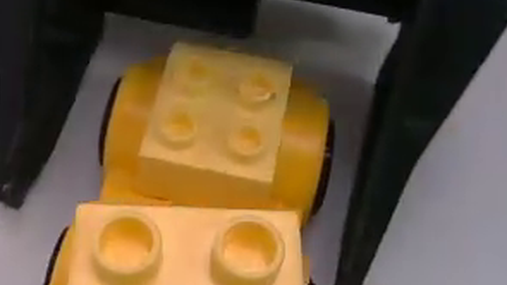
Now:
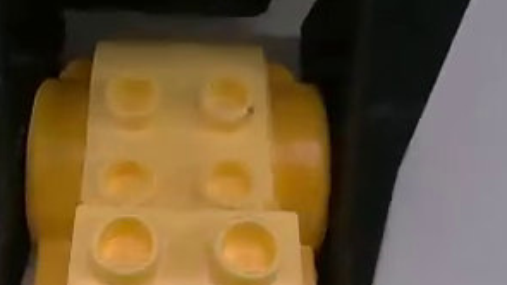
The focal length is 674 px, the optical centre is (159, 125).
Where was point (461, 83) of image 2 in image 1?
[454, 122]
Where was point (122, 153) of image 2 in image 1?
[167, 116]
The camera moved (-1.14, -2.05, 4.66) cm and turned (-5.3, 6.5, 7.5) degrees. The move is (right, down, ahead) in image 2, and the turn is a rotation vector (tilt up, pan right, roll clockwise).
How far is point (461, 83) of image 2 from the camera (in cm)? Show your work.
Same point in image 1: (454, 122)
Lens distortion: small
Without the rotation = (454, 122) rotated by (5.3, -6.5, -7.5) degrees = (362, 29)
Parallax in x = 362 − 461 = -99 px
Pixels from centre = 362 − 159 = 203 px
Depth = (focal length × move right − pixels from centre × move ahead) / parallax = (674 × (-1.14) − 203 × 4.66) / (-99) = (-768.36 − 945.98) / (-99) = -1714.34 / (-99) = 17.3 cm
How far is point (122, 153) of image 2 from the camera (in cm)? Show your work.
Same point in image 1: (167, 116)
Lens distortion: small
Without the rotation = (167, 116) rotated by (5.3, -6.5, -7.5) degrees = (85, 57)
Parallax in y = 57 − 153 = -96 px
Pixels from centre = 57 − 125 = -68 px
Depth = (focal length × move down − pixels from centre × move ahead) / parallax = (674 × (-2.05) − (-68) × 4.66) / (-96) = (-1381.7 − (-316.88)) / (-96) = -1064.82 / (-96) = 11.1 cm
